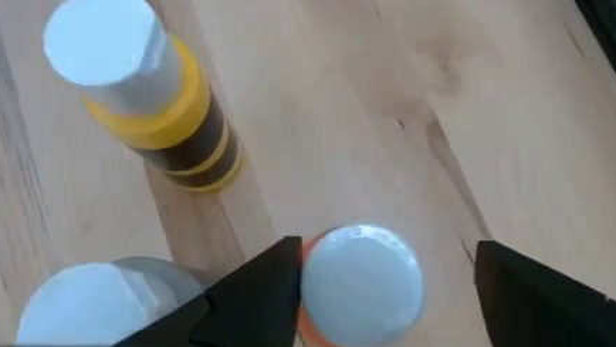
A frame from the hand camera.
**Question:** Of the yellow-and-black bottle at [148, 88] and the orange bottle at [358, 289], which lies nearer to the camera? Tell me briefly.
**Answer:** Looks like the orange bottle.

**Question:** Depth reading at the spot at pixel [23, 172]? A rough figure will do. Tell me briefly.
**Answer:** 21 cm or so.

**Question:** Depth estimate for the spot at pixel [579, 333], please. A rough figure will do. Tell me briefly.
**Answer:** Its depth is about 6 cm.

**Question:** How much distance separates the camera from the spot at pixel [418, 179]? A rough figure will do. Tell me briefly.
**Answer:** That's 20 cm.

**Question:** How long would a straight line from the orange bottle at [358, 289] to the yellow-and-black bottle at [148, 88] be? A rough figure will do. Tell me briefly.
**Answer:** Around 7 cm, point to point.

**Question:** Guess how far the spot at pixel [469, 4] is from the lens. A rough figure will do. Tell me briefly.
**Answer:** About 23 cm from the camera.

